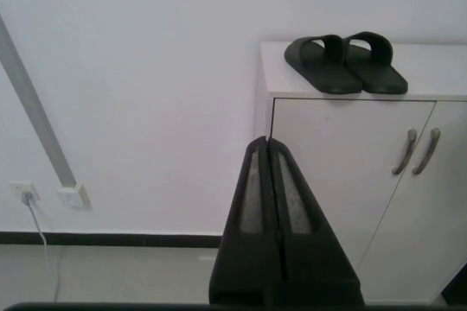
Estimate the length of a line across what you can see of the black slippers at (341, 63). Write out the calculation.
Actual size ≈ 14.5 cm
Opposite edges: (288, 63), (390, 63)
Size in the image = 390 - 288 = 102 px
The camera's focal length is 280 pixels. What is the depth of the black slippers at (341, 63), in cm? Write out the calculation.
Distance from the camera = focal length · actual size / size in the image = 280 · 14.5 / 102 = 39.8 cm
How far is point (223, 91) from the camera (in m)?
0.590
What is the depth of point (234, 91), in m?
0.590
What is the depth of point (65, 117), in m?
0.618
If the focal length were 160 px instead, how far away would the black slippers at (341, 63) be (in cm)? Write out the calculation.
Distance from the camera = focal length · actual size / size in the image = 160 · 14.5 / 102 = 22.7 cm
